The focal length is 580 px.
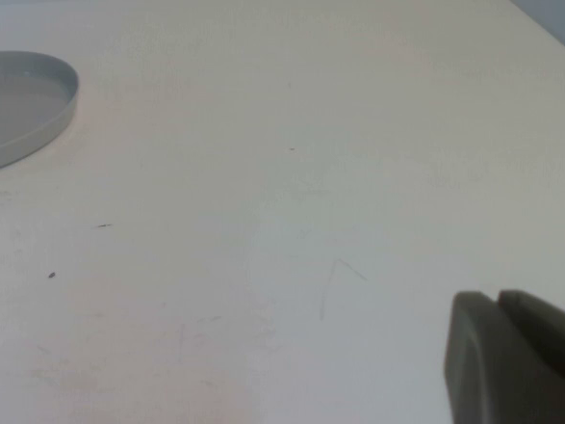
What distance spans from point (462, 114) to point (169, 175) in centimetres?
23.9

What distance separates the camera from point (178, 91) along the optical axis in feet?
1.698

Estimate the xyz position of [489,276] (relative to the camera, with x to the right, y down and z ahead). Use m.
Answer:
(0.118, 0.037, 0.336)

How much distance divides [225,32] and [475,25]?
259 millimetres

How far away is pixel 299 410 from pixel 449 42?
1.436ft

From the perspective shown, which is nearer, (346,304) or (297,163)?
(346,304)

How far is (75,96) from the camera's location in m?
0.479

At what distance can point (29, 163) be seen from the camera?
0.432 meters

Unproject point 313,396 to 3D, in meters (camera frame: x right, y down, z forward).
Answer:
(0.015, 0.087, 0.275)

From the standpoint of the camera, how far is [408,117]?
0.477 m

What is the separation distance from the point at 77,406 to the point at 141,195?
16.4 cm

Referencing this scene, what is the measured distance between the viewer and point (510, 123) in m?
0.466

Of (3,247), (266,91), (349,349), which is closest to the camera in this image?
(349,349)

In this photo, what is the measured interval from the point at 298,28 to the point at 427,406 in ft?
1.484

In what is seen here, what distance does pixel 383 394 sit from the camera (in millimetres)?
276

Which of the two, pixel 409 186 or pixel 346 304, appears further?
pixel 409 186

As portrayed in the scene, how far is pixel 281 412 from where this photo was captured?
10.59 inches

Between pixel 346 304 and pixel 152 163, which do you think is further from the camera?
pixel 152 163

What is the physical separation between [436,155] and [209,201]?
0.171m

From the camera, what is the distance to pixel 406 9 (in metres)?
0.657

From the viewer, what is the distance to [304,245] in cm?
35.8

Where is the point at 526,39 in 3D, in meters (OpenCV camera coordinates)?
(0.240, -0.170, 0.590)

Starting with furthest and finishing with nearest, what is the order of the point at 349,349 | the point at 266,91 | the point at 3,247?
the point at 266,91
the point at 3,247
the point at 349,349
